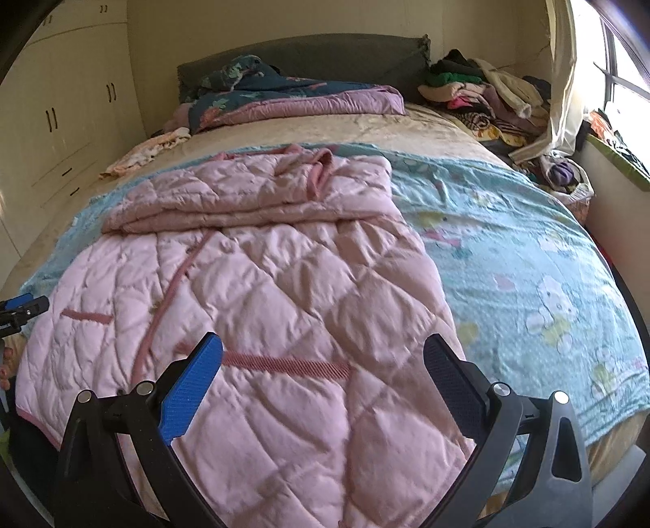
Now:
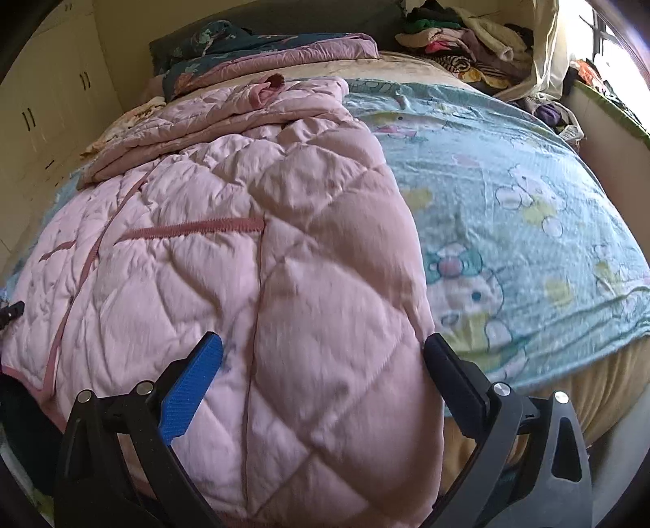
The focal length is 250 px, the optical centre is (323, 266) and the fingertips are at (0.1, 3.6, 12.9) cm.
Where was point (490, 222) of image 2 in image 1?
[518, 352]
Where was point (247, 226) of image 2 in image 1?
[335, 373]
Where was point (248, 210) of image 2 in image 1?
[331, 352]
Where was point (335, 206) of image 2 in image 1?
[413, 362]
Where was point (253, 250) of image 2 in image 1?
[343, 397]
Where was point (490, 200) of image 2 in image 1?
[521, 328]
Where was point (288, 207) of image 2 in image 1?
[372, 358]
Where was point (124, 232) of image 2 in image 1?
[183, 339]
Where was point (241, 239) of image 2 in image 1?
[333, 387]
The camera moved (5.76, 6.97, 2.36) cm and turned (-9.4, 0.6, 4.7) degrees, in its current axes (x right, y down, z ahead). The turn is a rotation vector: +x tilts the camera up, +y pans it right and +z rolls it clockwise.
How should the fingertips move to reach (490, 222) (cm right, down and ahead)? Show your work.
In image 1: (518, 352)
Lens distortion: too large to triangulate
Estimated depth ~ 16.0 cm
Right of the camera ~ 13.0 cm
Down from the camera ~ -3.4 cm
From the fingertips = (right, down, depth) - fingertips = (13.0, -3.4, 16.0) - (0.1, 3.6, 12.9) = (12.9, -7.0, 3.1) cm
Between the fingers? no
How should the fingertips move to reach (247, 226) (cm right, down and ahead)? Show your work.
In image 1: (335, 373)
Lens distortion: too large to triangulate
Estimated depth ~ 14.5 cm
Right of the camera ~ -4.6 cm
Down from the camera ~ -2.4 cm
From the fingertips = (right, down, depth) - fingertips = (-4.6, -2.4, 14.5) - (0.1, 3.6, 12.9) = (-4.7, -6.0, 1.6) cm
Between the fingers? no
